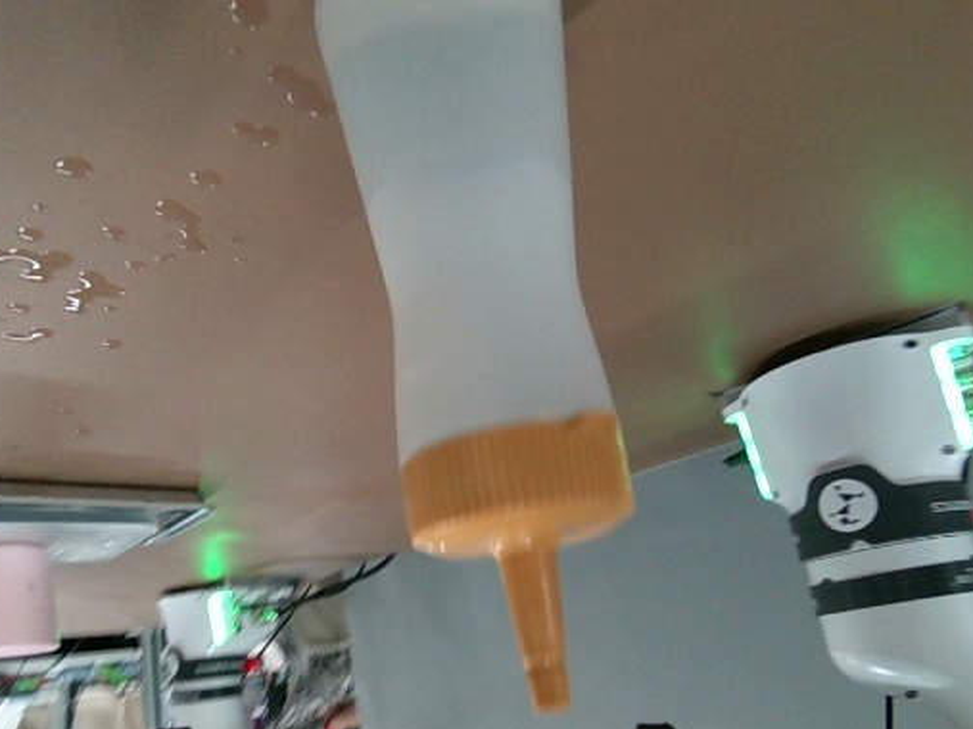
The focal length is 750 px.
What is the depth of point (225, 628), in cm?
119.6
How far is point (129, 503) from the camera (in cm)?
61.3
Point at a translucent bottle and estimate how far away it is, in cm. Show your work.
Position in the image: (448, 85)
Edge pixels: (396, 361), (590, 332)
Apparent size = √((590 − 396)² + (361 − 332)²) = 196 px
Real size ≈ 4.5 cm
Distance = focal length × real size / apparent size = 750 × 4.5 / 196 = 17.2 cm
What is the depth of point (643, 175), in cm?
31.3
